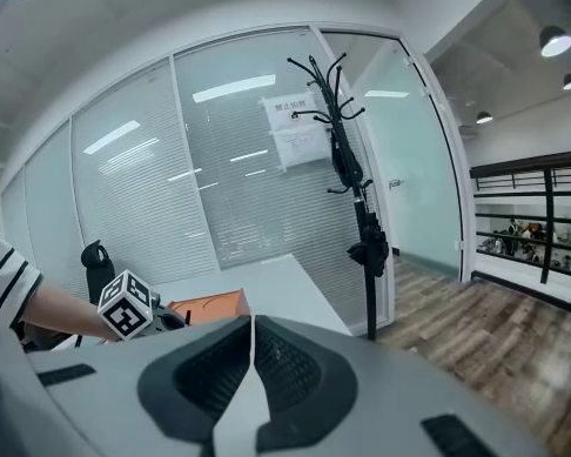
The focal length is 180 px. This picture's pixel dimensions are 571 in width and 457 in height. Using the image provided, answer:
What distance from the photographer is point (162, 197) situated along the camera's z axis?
0.948 m

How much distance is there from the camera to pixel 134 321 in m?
0.188

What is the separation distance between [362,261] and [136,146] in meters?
1.544

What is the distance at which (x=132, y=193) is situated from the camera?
912 millimetres

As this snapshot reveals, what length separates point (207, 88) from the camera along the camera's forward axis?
92.6 cm

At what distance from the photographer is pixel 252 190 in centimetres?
103.1

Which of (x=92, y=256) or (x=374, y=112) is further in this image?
(x=374, y=112)

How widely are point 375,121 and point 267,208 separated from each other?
181.2 centimetres

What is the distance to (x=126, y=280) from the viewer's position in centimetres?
20.6

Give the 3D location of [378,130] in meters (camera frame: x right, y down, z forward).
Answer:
(1.136, -1.130, 1.884)

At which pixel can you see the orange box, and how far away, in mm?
(212, 306), 443 mm

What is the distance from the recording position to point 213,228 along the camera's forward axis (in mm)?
1017

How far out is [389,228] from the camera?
117.4cm

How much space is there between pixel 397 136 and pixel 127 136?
246.6 cm

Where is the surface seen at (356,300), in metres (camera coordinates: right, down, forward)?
(0.510, 0.498, 1.195)

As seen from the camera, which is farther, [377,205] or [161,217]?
[377,205]

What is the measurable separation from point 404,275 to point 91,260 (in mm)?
2852
